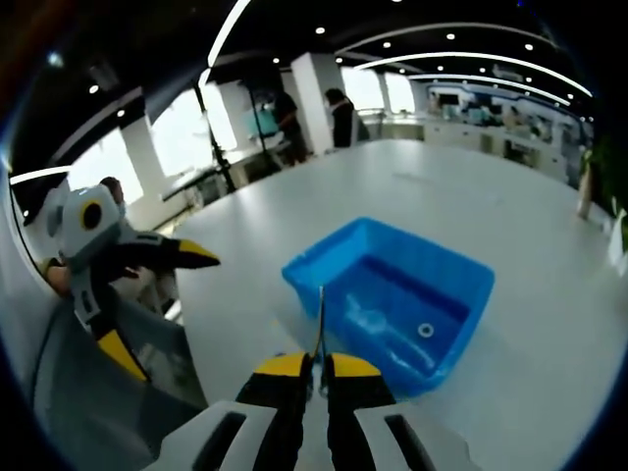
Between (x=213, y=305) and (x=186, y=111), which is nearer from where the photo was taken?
(x=213, y=305)

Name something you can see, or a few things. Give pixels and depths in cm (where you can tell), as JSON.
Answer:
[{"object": "tweezers", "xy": [322, 317]}, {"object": "container", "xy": [446, 270], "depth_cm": 17.7}]

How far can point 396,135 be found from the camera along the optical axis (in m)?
2.645

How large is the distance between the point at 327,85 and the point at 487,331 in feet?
13.579

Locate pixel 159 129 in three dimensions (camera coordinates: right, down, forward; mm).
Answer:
(-2851, -2218, 2461)

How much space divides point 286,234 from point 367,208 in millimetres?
161

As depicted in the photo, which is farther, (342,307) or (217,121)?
(217,121)

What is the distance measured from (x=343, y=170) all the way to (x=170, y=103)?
83.2cm

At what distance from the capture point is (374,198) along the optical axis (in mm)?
413

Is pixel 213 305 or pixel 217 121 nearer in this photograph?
pixel 213 305

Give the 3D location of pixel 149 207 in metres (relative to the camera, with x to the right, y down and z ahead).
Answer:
(-3.145, -0.829, 2.924)

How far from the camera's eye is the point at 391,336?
173mm

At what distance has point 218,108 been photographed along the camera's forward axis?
2.840m

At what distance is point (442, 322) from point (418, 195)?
0.998ft

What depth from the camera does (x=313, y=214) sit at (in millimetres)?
408

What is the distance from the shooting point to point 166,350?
0.187m

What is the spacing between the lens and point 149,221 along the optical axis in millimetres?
3006

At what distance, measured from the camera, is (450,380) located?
0.405 ft
